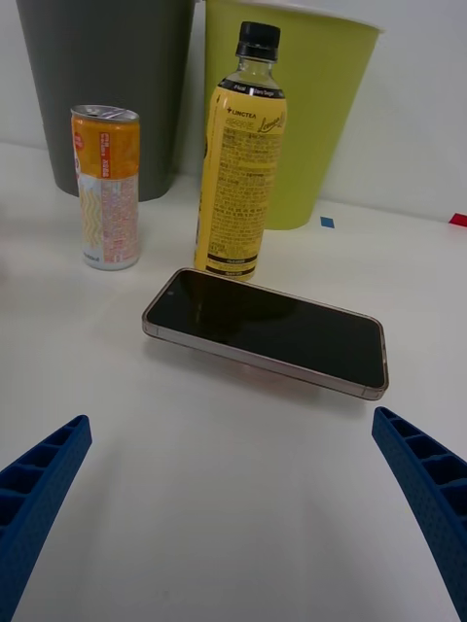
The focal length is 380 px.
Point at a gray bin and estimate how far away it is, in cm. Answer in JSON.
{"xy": [108, 59], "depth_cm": 39.3}
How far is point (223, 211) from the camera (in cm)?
32.8
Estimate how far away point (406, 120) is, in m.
0.566
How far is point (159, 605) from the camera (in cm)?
15.7
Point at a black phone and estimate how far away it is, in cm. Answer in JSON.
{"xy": [266, 328], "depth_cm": 26.1}
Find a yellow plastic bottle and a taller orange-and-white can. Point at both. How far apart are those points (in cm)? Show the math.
Yellow plastic bottle: at (241, 160), depth: about 30.2 cm
Taller orange-and-white can: at (106, 185), depth: about 31.0 cm
Gap across the image: about 11.1 cm
Depth gap = 31.0 - 30.2 = 0.8 cm
Straight-line distance = sqrt(gap across the image^2 + depth gap^2) = sqrt(11.1^2 + 0.8^2) = 11.1 cm
